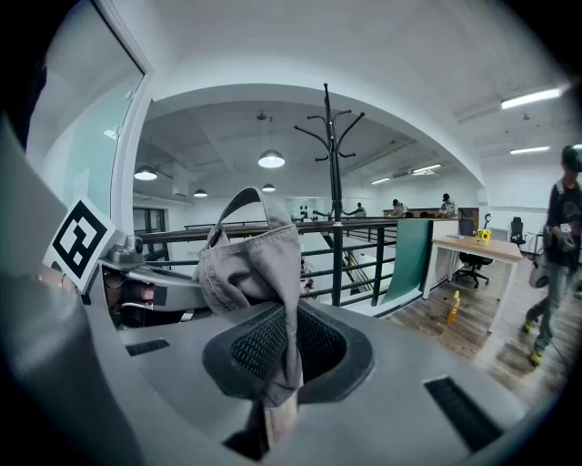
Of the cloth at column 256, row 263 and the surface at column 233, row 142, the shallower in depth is the cloth at column 256, row 263.
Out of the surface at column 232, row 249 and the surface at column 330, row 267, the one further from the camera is the surface at column 330, row 267.
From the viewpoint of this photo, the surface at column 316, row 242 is 4.79 m away.
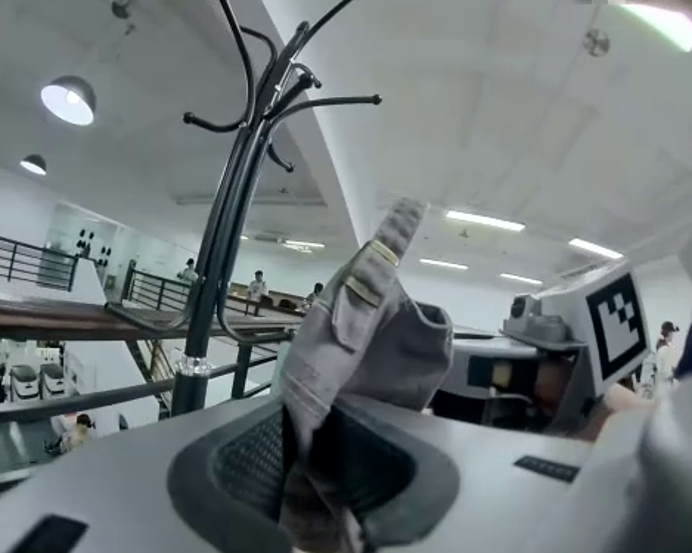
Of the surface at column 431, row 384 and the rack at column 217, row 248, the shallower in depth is the surface at column 431, row 384.
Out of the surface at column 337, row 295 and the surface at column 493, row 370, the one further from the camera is the surface at column 493, row 370.
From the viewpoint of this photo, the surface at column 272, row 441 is 0.07 m away.
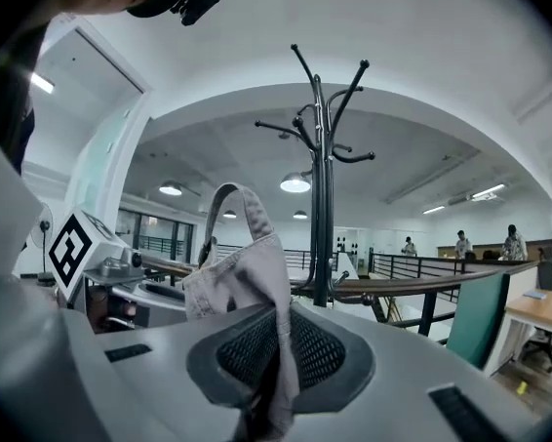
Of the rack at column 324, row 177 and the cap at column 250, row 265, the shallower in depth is the cap.
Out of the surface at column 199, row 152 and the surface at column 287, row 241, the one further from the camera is the surface at column 287, row 241.
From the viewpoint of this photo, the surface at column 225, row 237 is 6.32 m away.
